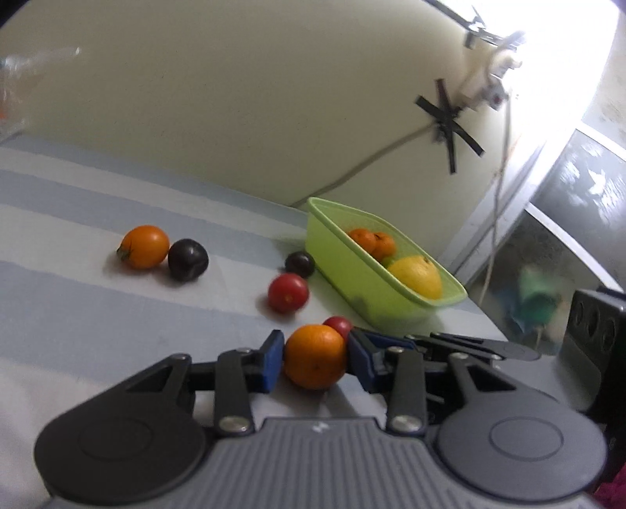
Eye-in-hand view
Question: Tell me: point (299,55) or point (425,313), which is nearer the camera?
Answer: Point (425,313).

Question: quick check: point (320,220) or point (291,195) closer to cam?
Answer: Point (320,220).

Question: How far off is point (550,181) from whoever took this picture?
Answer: 0.511 metres.

